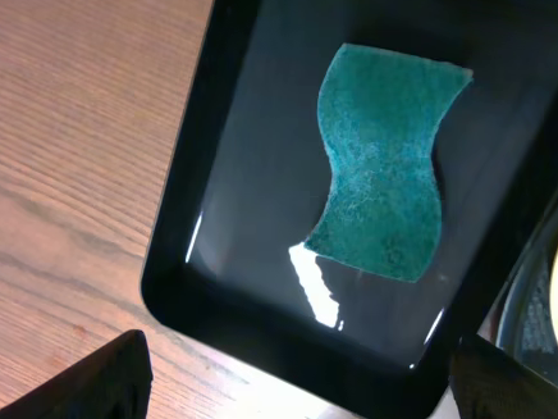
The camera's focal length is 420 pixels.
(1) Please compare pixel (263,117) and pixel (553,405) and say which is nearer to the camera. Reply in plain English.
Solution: Between pixel (263,117) and pixel (553,405), the one that comes first in depth is pixel (553,405).
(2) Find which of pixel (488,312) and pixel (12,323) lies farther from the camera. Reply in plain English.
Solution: Between pixel (488,312) and pixel (12,323), the object deeper in the scene is pixel (12,323).
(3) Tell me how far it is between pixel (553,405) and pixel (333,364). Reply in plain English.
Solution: The Euclidean distance from pixel (553,405) to pixel (333,364) measures 21.7 cm.
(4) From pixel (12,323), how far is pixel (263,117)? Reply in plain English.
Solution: The vector from pixel (12,323) to pixel (263,117) has a length of 27.4 cm.
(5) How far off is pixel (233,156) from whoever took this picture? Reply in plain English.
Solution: Relative to the camera, pixel (233,156) sits at a depth of 26.4 cm.
